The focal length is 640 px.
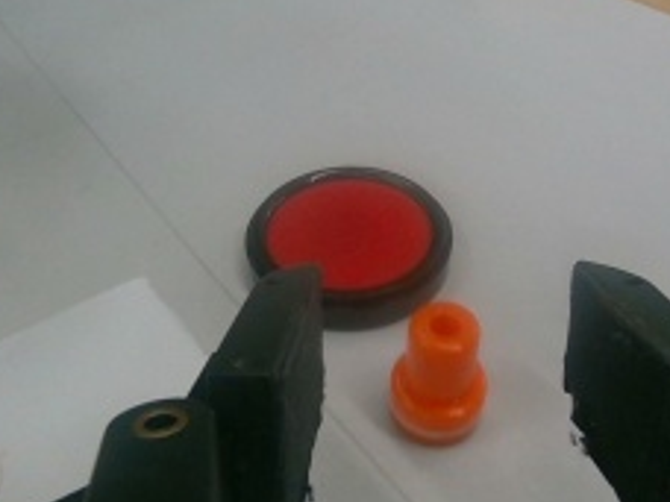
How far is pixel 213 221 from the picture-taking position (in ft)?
0.80

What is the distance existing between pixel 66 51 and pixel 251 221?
0.19m

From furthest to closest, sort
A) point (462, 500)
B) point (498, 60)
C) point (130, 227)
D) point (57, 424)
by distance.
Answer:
point (498, 60), point (130, 227), point (57, 424), point (462, 500)

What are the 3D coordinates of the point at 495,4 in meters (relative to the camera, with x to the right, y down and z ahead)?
(0.093, -0.142, 0.366)

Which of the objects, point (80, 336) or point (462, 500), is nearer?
point (462, 500)

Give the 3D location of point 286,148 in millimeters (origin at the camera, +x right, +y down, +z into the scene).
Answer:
(-20, -43, 275)

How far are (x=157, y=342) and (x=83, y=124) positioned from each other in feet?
0.44

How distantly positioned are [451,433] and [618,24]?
279 millimetres

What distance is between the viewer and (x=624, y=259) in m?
0.22

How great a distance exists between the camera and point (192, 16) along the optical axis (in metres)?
0.37

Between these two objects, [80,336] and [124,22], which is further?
[124,22]

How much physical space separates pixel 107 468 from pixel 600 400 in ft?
0.21

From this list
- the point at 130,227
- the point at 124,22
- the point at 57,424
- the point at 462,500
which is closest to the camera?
the point at 462,500

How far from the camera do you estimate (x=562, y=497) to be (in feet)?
0.52

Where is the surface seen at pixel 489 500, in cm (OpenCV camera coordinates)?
(4.0, 6.4, 15.9)

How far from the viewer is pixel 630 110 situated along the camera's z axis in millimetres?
284

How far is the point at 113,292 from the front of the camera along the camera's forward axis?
0.720ft

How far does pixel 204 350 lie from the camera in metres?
0.20

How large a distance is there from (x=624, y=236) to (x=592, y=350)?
15.4cm

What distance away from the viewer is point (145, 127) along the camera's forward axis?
290 mm

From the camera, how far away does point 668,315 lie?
0.261ft

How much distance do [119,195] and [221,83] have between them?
87 mm
